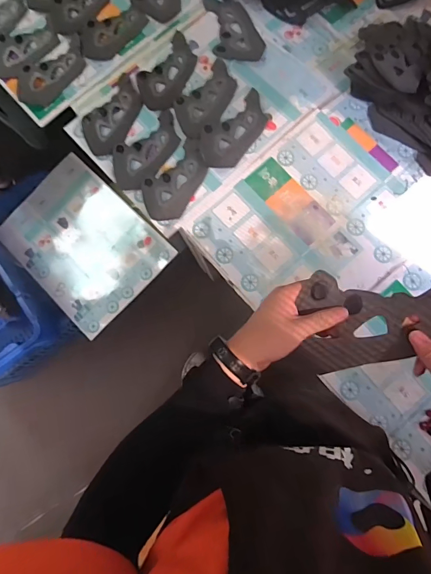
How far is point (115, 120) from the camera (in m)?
0.904
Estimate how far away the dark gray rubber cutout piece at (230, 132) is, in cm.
88.5
